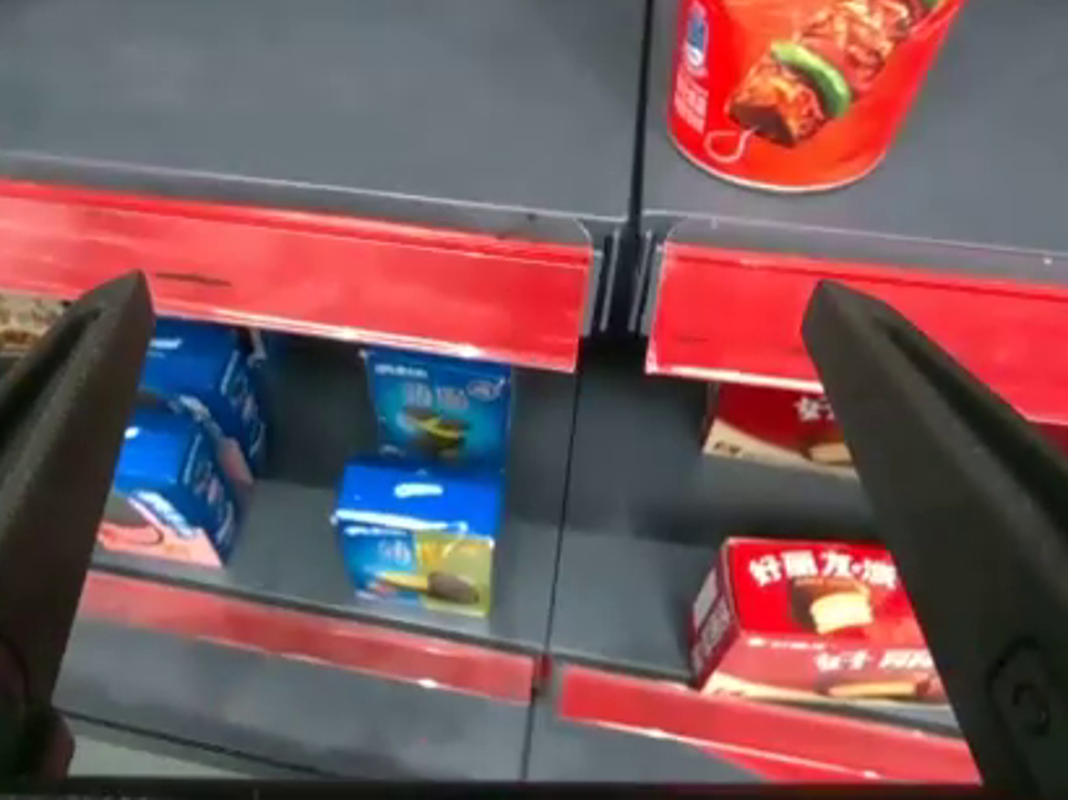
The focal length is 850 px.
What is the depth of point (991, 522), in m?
0.083
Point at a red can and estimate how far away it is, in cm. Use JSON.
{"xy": [819, 19], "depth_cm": 20.5}
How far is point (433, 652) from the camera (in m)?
0.548
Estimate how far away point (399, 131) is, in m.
0.273
